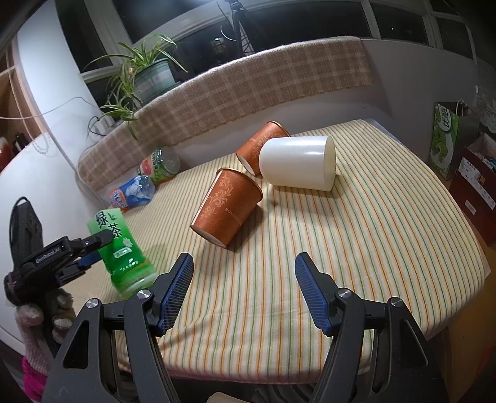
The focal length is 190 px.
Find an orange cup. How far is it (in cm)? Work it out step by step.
Position in the image: (233, 195)
Opposite edges: (206, 194), (245, 219)
Span in pixels = √((245 − 206)² + (219 − 194)²) = 46 px
Actual span ≈ 5.6 cm
Depth = focal length × actual span / span in pixels = 190 × 5.6 / 46 = 23.1 cm
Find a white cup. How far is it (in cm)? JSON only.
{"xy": [303, 162], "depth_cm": 21.5}
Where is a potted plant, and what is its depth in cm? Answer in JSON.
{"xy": [143, 77], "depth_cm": 40.6}
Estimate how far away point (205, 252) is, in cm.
24.8
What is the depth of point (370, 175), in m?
0.230
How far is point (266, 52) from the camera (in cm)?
30.2
